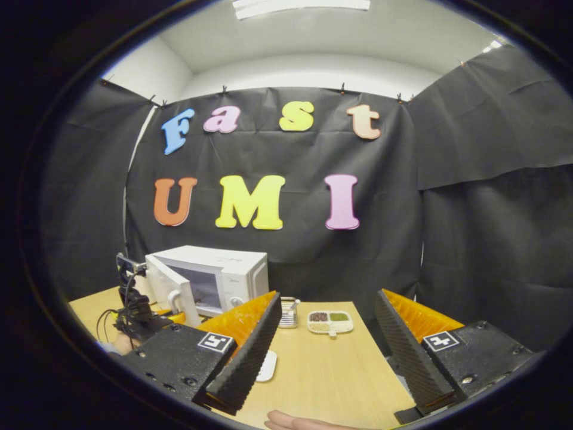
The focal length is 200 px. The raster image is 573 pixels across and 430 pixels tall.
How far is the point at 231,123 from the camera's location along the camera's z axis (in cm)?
98.8

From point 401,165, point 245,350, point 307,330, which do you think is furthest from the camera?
point 401,165

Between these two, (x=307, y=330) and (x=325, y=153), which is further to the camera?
(x=325, y=153)

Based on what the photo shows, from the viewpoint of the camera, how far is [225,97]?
100.5cm

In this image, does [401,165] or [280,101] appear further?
[280,101]

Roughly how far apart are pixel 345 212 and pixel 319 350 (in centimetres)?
67.9

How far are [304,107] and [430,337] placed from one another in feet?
3.915

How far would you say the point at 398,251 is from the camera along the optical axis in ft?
2.687

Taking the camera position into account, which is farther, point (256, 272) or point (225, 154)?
point (225, 154)

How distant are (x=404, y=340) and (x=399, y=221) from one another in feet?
2.989

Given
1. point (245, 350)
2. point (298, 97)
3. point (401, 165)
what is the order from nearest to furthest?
point (245, 350)
point (401, 165)
point (298, 97)

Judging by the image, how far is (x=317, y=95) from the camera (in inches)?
37.85

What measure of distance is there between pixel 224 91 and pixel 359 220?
1.282m

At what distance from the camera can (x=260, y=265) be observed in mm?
735

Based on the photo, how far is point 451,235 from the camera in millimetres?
584

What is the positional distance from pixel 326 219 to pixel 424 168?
599 millimetres

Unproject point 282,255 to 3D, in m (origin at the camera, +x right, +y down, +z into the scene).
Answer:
(-0.025, 0.217, 0.898)

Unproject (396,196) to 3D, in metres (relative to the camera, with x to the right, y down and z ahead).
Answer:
(0.546, -0.108, 0.843)

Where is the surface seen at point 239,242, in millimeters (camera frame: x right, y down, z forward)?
(-242, 151, 936)

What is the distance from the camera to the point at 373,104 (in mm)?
910

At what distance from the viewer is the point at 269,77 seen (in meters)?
1.062

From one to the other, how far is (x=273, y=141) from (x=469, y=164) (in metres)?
0.948

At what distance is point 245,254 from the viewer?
2.651 feet
